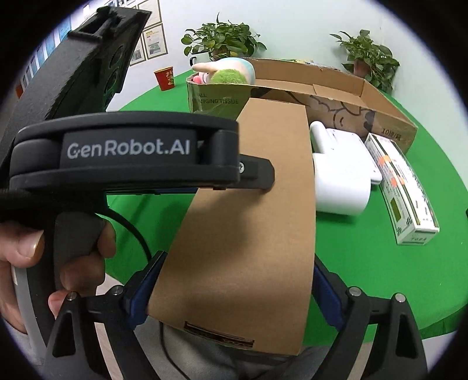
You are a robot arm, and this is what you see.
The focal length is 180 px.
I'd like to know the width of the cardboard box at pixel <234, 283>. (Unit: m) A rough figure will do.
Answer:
Roughly 0.08 metres.
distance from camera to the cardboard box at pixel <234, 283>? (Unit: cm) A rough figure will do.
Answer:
8 centimetres from the camera.
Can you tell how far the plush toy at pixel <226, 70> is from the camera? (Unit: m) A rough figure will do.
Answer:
Around 0.24 metres.
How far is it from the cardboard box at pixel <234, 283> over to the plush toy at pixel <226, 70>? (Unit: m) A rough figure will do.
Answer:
Close to 0.30 metres.
